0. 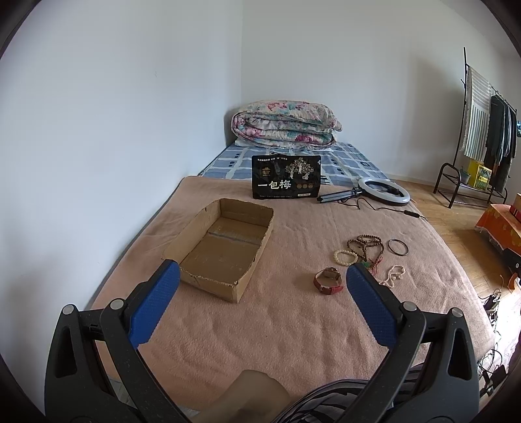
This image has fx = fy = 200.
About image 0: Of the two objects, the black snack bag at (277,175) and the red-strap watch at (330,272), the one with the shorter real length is the red-strap watch.
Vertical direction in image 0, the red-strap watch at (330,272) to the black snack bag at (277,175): up.
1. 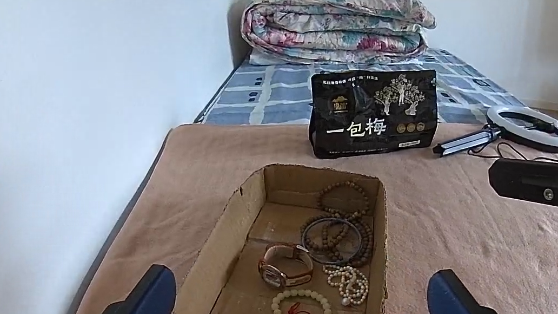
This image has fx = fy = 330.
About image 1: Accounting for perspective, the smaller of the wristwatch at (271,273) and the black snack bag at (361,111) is the wristwatch.
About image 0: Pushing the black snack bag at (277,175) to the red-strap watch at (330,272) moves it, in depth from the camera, closer
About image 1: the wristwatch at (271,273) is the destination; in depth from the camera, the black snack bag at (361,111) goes closer
